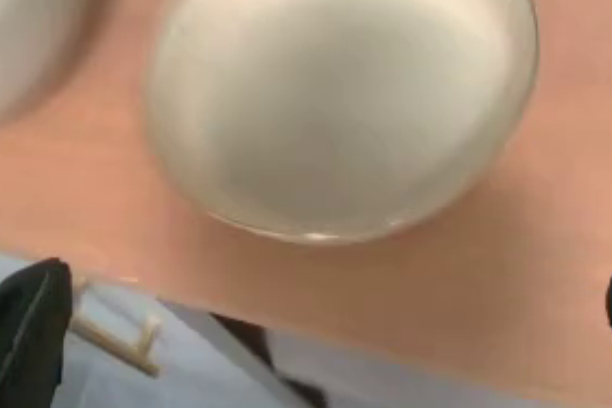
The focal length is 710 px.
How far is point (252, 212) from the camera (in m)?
0.28
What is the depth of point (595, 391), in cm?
24.2
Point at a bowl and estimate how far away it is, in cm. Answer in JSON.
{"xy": [346, 62], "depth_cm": 31.2}
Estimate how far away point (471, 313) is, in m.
0.26
